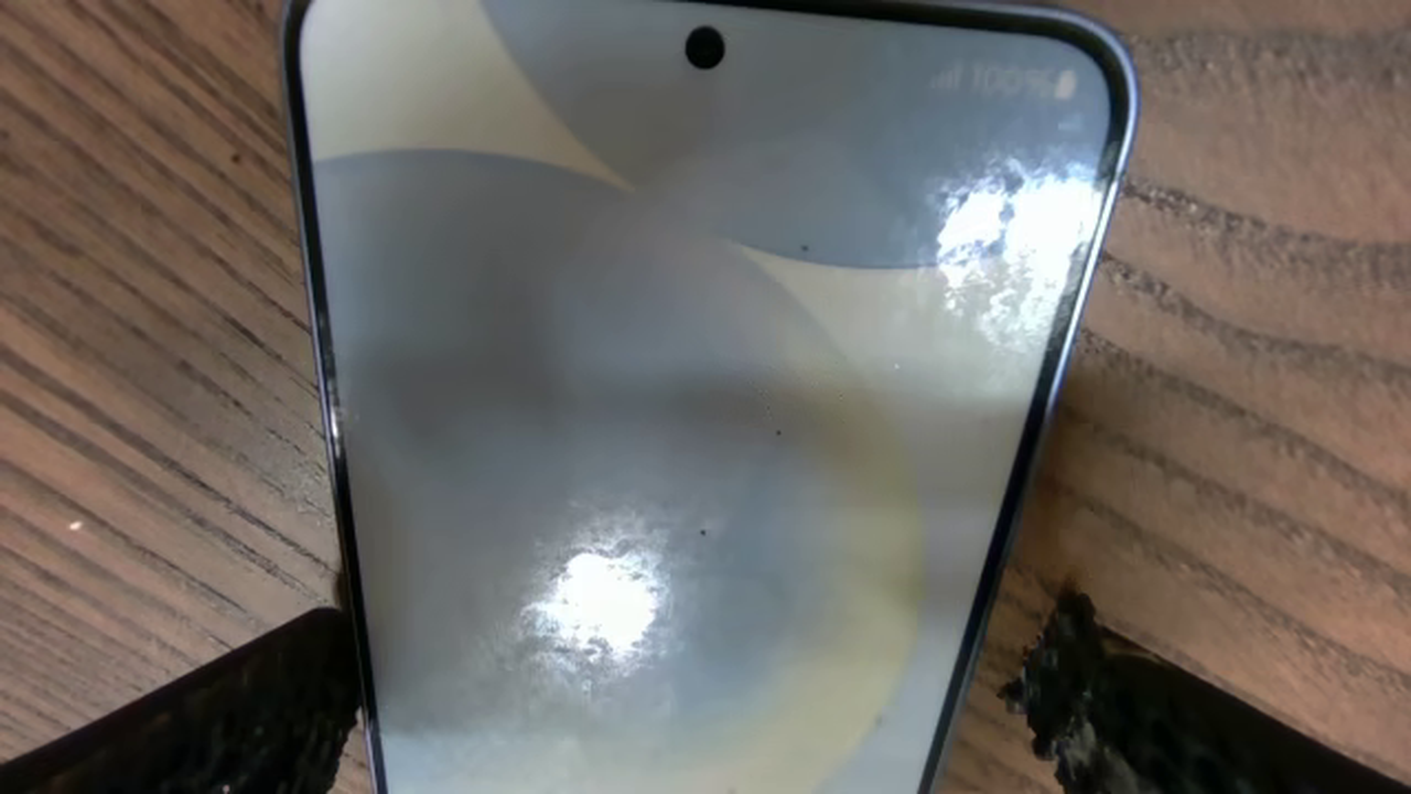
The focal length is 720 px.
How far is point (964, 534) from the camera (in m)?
0.085
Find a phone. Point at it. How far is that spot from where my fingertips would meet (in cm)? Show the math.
Where the fingertips would meet: at (700, 652), depth ≈ 9.5 cm
Phone: at (702, 228), depth ≈ 7.2 cm
Ahead = object depth − fingertip depth = 7.2 − 9.5 = -2.3 cm
Right of the fingertips ≈ 0.0 cm
Down from the fingertips ≈ -5.1 cm
Straight-line distance = √(ahead² + right² + down²) = √((-2.3)² + 0.0² + (-5.1)²) = 5.6 cm
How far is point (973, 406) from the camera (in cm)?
7.9
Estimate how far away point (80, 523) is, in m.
0.091
